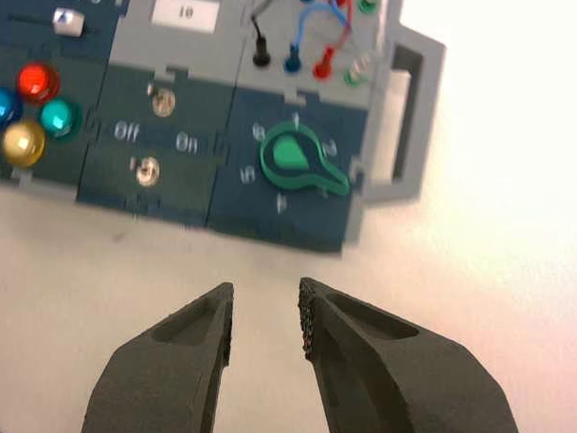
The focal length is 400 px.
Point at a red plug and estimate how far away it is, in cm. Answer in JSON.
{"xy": [322, 67], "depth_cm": 29.1}
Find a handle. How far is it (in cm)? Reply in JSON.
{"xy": [418, 57], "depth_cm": 29.7}
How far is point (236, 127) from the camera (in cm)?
29.7
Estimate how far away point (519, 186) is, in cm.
37.1
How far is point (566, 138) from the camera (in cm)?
37.2
